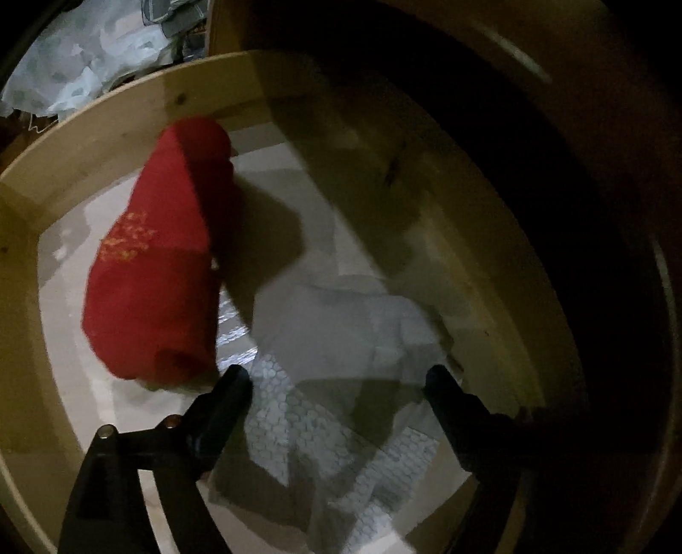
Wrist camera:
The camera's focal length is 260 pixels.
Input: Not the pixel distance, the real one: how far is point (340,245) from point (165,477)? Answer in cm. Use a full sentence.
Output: The estimated distance from point (165,477) to point (340,245) is 12.3 centimeters.
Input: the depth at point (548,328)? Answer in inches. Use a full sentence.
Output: In camera coordinates, point (548,328) has a depth of 4.5 inches.
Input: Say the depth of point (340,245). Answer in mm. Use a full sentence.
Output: From the lens, point (340,245) is about 133 millimeters away.
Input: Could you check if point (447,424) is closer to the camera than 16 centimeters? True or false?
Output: true
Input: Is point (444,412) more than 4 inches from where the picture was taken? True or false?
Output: false
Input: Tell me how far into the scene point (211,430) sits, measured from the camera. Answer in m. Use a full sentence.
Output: From the lens, point (211,430) is about 0.067 meters away.
